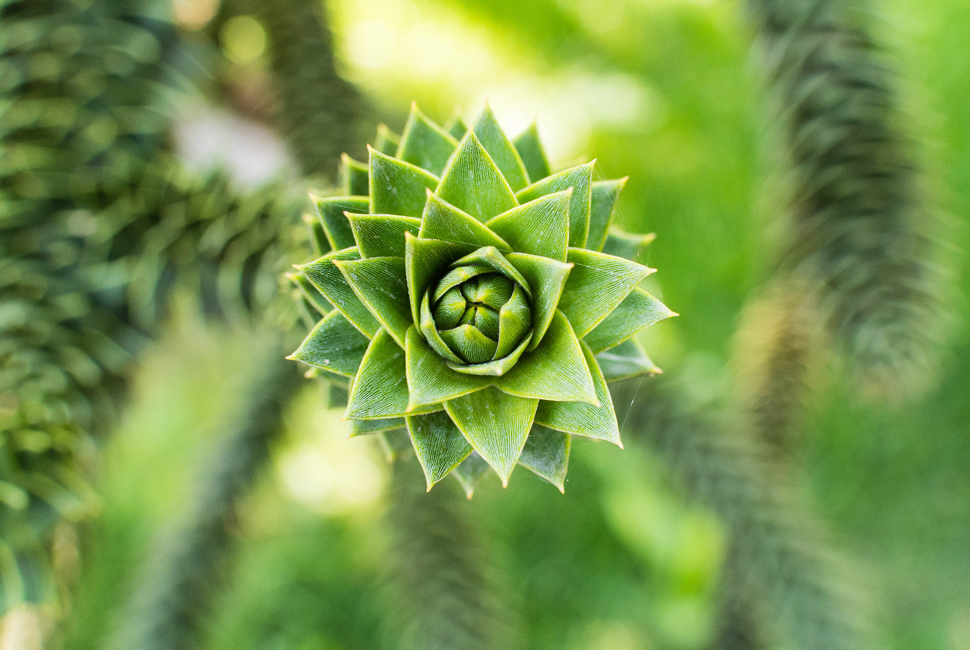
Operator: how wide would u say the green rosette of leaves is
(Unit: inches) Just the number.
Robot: 3
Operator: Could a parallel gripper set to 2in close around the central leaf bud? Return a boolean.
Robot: true
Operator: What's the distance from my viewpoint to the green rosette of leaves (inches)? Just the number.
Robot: 6
